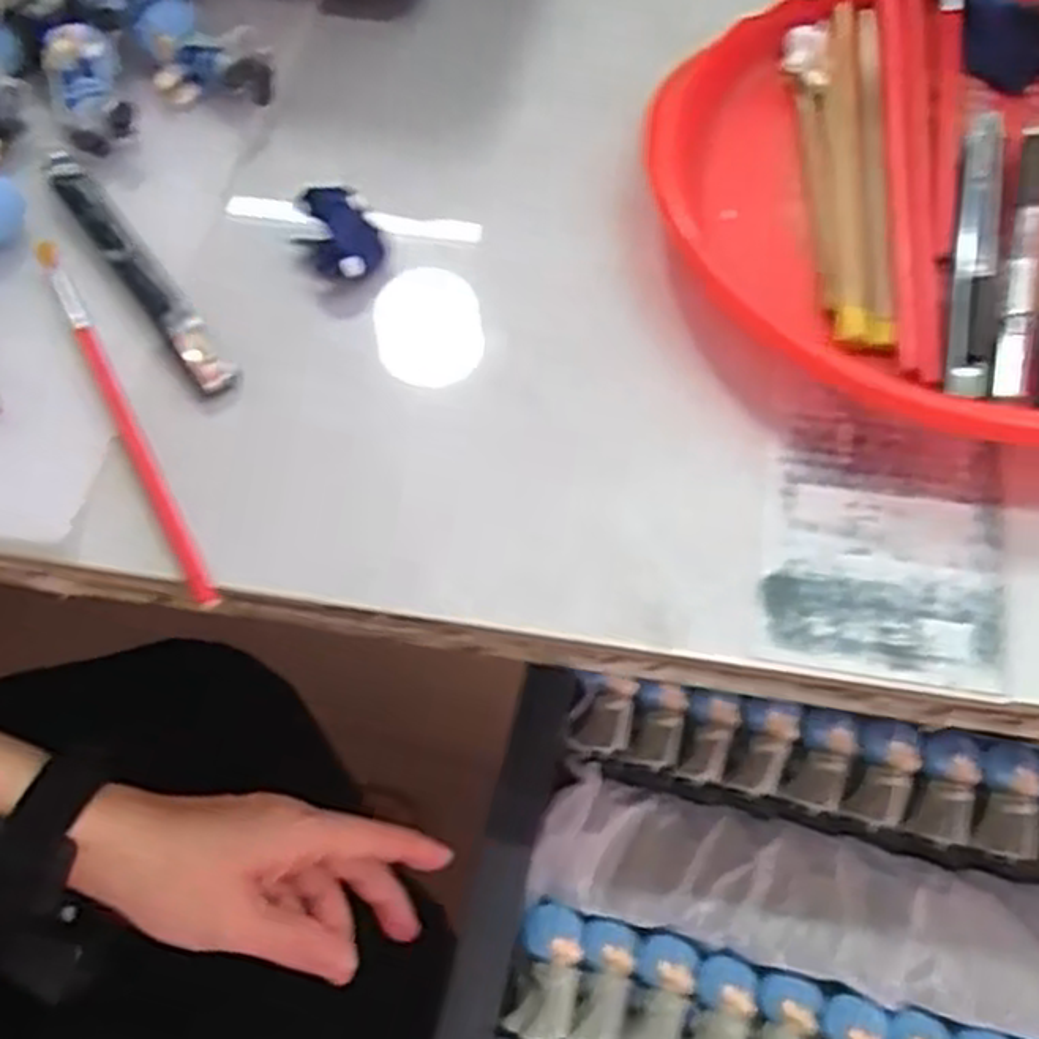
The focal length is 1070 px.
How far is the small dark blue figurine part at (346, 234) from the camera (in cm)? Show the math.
Edges: (341, 186), (341, 282)
True size parallel to the image plane ≈ 3.7 cm
Size in pixels = 282 − 186 = 96 px
Depth = focal length × true size / size in pixels = 1070 × 3.7 / 96 = 41.2 cm
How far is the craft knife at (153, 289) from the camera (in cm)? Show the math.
Edges: (53, 153), (225, 392)
True size parallel to the image plane ≈ 11.5 cm
Size in pixels = √((225 − 53)² + (392 − 153)²) = 294 px
Depth = focal length × true size / size in pixels = 1070 × 11.5 / 294 = 41.9 cm
